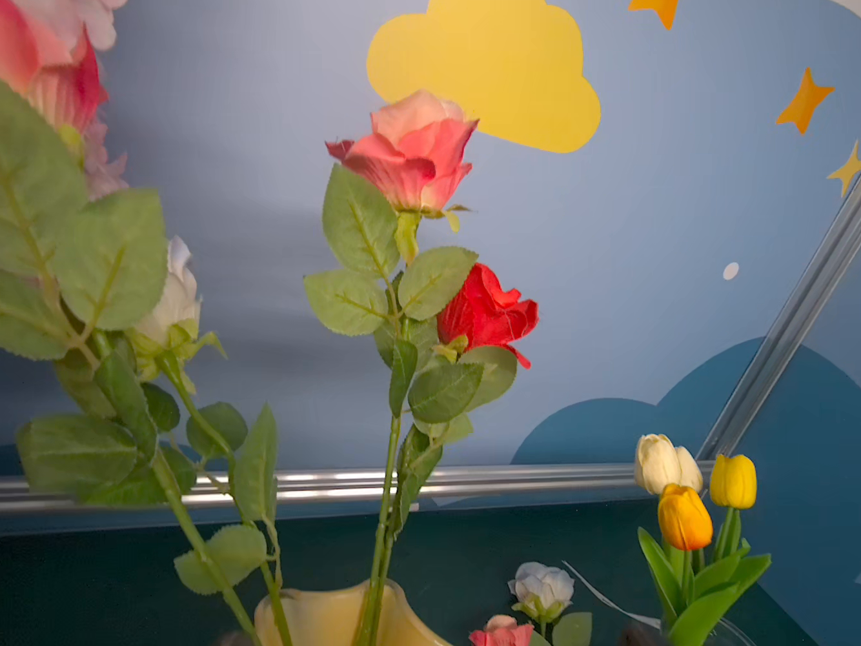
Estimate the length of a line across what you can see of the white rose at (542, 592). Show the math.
True size ≈ 7.4 cm
Edge pixels: (509, 584), (570, 600)
Size in pixels = √((570 - 509)² + (600 - 584)²) = 63 px
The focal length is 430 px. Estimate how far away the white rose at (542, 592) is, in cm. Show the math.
Depth = focal length · true size / size in pixels = 430 · 7.4 / 63 = 50.5 cm
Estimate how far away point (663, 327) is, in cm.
64.0
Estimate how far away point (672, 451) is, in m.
0.338
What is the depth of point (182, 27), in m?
0.332
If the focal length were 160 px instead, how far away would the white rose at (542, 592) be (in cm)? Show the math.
Depth = focal length · true size / size in pixels = 160 · 7.4 / 63 = 18.8 cm
